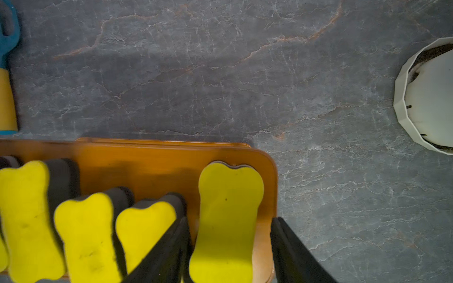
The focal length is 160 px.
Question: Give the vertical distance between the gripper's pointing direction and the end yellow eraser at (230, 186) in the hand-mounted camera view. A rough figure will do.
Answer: up 2cm

